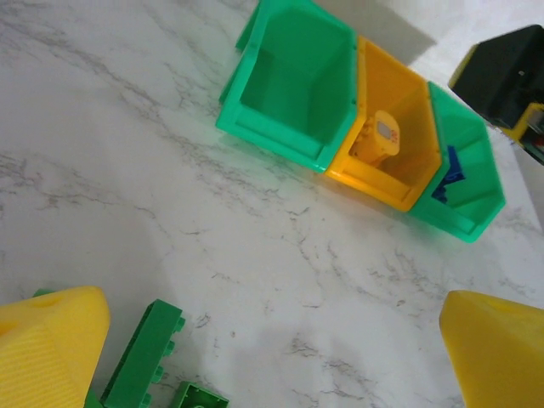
Splitting the image down the middle and listing items per half, on which half's list, right or left, does the yellow-orange container seen at (392, 89) not appear? Answer: Left.
Which side of the image centre is crowded by the green lego seen at (138, 369), left or right? Answer: Left.
Where should a robot be, left or right of the yellow-orange container seen at (392, 89), to push it away from the side edge of the picture it's nearest? Answer: Right.
